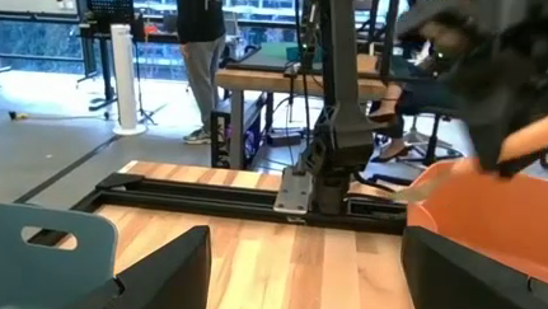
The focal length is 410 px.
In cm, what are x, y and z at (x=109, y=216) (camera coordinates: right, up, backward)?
(-24.5, -9.3, -60.6)

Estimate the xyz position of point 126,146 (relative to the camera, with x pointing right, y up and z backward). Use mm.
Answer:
(-1096, 54, -3049)

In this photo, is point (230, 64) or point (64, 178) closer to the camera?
point (230, 64)

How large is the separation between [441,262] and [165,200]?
59.0 cm

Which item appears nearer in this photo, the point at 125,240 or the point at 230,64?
the point at 125,240

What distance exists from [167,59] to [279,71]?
107.02 inches

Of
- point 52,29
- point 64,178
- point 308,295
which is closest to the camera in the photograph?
point 308,295

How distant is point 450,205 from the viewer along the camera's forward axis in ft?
1.826

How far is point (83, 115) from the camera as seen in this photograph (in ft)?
12.034

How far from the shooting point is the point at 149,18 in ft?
12.073

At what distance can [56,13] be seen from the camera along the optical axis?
4.367 meters

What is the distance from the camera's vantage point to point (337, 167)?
1.930ft

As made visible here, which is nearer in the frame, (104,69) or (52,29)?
(104,69)

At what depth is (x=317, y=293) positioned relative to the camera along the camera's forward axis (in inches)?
18.27

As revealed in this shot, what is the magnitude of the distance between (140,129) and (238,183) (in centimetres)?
293.0

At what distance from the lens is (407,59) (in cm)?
226.0

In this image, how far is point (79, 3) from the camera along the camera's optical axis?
14.160 ft

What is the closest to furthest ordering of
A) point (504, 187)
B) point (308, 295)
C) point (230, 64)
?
point (308, 295) → point (504, 187) → point (230, 64)

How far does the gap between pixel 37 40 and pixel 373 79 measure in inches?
160.02

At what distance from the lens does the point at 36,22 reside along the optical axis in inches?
172.89

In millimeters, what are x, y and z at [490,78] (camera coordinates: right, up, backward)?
(153, 54, -294)

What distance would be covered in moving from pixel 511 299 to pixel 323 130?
515mm

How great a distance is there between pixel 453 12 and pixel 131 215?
1.669 ft
